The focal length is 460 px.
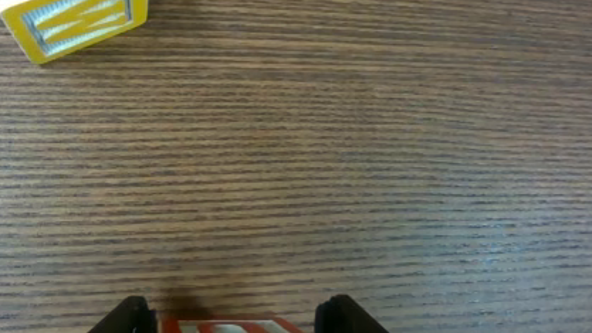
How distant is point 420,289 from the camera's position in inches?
5.03

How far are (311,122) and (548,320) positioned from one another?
8.8 centimetres

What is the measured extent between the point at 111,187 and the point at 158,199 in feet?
0.038

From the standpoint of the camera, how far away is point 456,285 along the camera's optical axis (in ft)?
0.430

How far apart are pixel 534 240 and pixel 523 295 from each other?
0.053 feet

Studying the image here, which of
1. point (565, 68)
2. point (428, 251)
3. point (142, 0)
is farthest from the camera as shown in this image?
point (565, 68)

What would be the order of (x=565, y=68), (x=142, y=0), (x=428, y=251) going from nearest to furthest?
(x=142, y=0), (x=428, y=251), (x=565, y=68)

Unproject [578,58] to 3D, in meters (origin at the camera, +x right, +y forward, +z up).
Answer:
(0.089, 0.155, 0.034)

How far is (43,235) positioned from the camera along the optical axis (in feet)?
0.329

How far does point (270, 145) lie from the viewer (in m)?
0.120

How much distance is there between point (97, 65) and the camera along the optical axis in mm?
109

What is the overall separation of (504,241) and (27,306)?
126 millimetres

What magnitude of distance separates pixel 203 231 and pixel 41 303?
0.132 feet

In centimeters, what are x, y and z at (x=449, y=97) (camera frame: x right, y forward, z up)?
(4.4, 13.9, 2.0)

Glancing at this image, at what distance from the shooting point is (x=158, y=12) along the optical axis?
0.115 metres

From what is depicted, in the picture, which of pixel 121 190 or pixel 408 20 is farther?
pixel 408 20

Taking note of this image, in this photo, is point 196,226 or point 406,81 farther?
point 406,81

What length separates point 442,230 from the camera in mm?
132

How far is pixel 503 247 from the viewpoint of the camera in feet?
0.450

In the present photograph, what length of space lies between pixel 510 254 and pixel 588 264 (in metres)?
0.027

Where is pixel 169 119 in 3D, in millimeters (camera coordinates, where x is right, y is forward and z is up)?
(-32, 113, 12)

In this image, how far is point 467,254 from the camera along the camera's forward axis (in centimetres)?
13.4

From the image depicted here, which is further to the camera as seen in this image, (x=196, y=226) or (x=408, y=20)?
(x=408, y=20)
